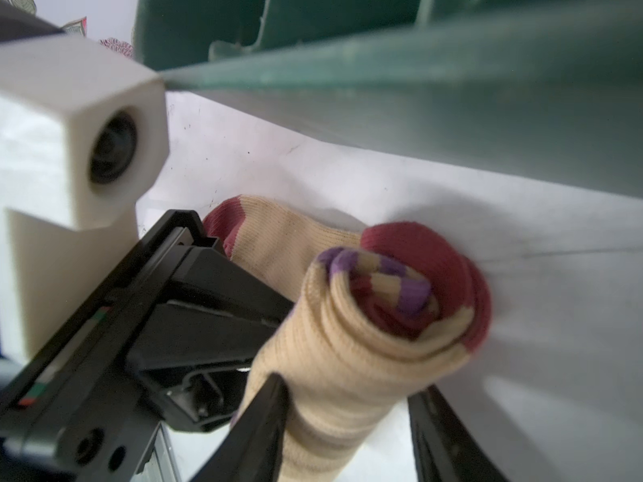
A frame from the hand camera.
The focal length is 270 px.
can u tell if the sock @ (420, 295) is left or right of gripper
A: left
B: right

B

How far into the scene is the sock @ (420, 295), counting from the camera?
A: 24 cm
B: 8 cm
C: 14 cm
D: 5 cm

B

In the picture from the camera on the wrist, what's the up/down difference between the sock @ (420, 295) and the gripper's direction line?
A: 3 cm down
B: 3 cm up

B

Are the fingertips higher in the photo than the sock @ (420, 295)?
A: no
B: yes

A

